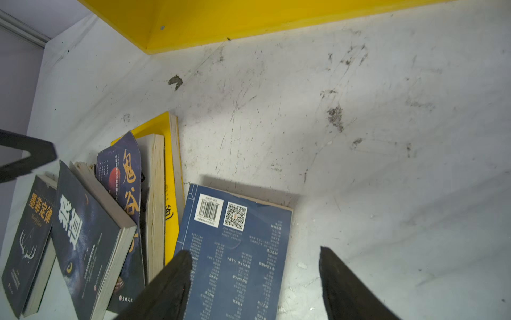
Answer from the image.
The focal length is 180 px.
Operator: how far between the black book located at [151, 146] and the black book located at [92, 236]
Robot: I get 13.9cm.
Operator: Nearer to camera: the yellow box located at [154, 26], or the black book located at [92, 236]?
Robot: Going with the black book.
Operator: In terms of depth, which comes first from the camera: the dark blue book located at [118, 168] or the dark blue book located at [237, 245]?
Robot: The dark blue book located at [237, 245], it seems.
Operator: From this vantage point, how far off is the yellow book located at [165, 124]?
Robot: Around 26.7cm.
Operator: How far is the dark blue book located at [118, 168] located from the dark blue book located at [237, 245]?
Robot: 20.4cm or so.
